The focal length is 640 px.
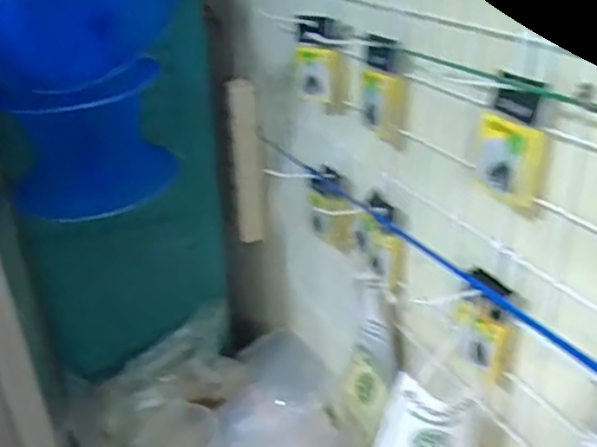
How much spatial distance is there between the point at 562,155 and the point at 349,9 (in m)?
0.299

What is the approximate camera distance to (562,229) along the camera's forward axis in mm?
484

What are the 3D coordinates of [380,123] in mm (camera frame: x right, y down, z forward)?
(82, -100, 631)

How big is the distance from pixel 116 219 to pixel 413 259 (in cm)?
45.8

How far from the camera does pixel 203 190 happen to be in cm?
99.2

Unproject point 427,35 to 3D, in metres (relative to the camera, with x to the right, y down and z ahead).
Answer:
(0.114, -0.166, 0.560)

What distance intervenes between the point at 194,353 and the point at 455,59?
65.5cm

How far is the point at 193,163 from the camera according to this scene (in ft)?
3.133

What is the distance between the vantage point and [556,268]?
1.639ft

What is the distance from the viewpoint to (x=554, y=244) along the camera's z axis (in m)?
0.495

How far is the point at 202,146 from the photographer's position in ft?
3.130

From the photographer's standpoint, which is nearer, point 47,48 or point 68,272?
point 47,48

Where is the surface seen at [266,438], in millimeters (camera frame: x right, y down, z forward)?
(-47, 323, 952)

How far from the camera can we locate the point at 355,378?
0.798 meters

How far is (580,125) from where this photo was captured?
434 millimetres

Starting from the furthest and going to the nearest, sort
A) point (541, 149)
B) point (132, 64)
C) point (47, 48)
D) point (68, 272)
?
point (68, 272)
point (132, 64)
point (47, 48)
point (541, 149)

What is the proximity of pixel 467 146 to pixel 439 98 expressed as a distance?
53 mm

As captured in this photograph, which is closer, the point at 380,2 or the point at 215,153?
the point at 380,2

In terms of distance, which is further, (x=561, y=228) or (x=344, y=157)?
(x=344, y=157)

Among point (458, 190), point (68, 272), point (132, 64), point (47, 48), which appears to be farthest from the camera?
point (68, 272)

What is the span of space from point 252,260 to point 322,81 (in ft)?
1.378

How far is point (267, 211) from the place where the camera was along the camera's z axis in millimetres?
1009

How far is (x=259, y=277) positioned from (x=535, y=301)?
593 millimetres
